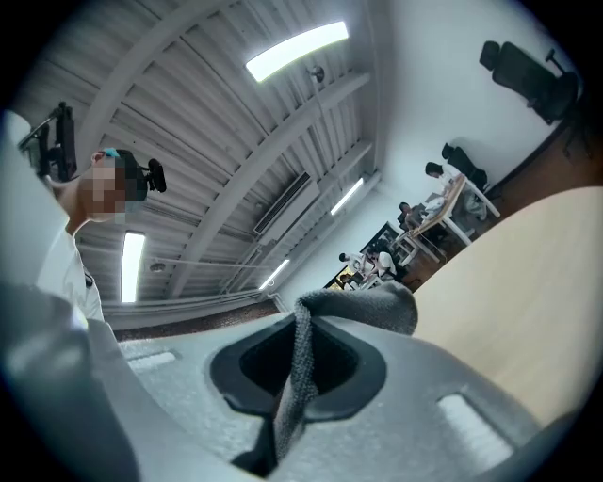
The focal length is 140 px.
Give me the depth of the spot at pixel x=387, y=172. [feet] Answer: 11.5 feet
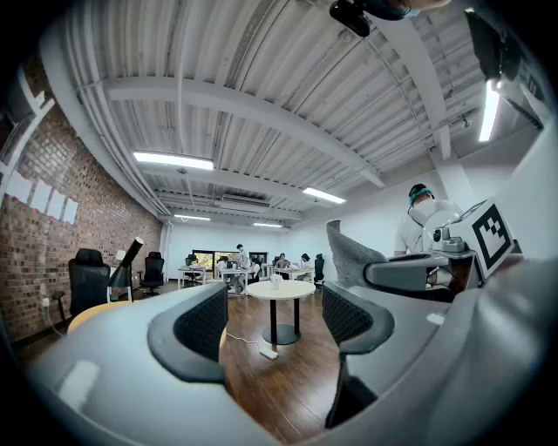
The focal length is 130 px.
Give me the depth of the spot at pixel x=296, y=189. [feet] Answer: 11.6 feet
